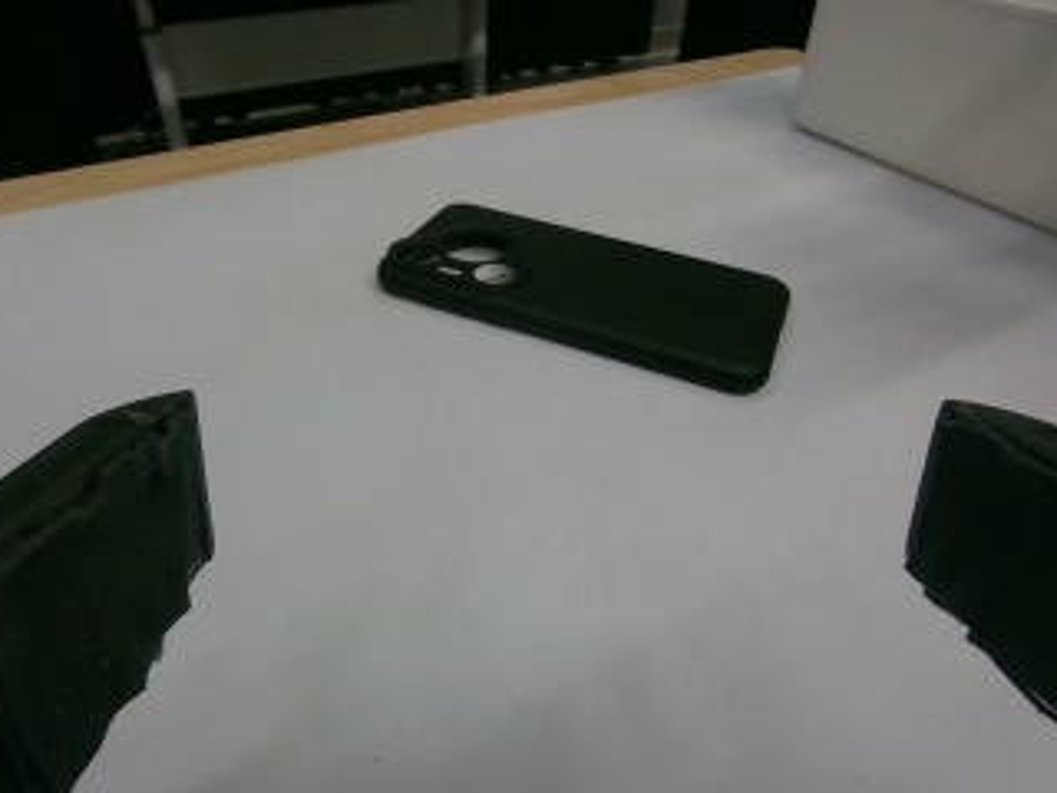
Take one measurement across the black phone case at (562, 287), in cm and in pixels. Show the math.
Actual span ≈ 16.3 cm
Edge pixels: (392, 245), (777, 341)
Apparent span = √((777 − 392)² + (341 − 245)²) = 397 px
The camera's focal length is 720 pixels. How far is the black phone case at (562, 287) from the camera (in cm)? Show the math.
Depth = focal length × actual span ÷ apparent span = 720 × 16.3 ÷ 397 = 29.6 cm
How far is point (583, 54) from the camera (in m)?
2.479
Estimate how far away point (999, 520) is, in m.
0.075
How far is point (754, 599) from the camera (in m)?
0.196
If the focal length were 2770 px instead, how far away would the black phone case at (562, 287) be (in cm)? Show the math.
Depth = focal length × actual span ÷ apparent span = 2770 × 16.3 ÷ 397 = 113.7 cm
